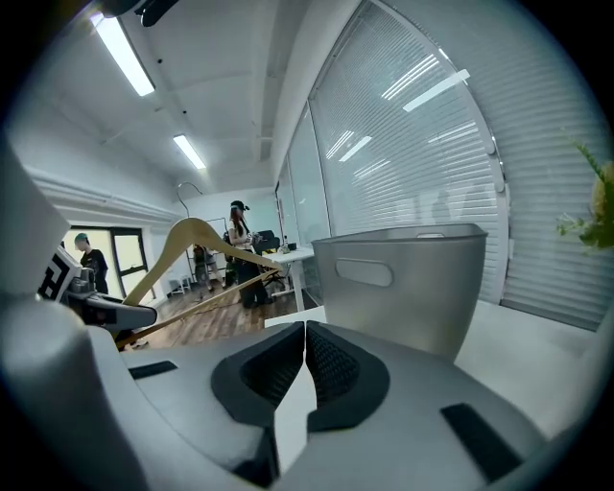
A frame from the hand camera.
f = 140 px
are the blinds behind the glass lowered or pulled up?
The blinds behind the glass are lowered.

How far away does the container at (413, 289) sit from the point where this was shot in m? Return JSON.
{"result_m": 0.12}

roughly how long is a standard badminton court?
About 13.4 m

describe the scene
A wide-angle view over a gripper's dark finger pads shows a bright white room with strip lights and a wood-look floor. A wooden hanger is on the left and a plastic bin sits on a white surface to the right, in front of glass panels with blinds. Two people are standing further back in the room.

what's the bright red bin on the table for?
The bin on the table is grey, not red, and its purpose isn't clear from the photo.

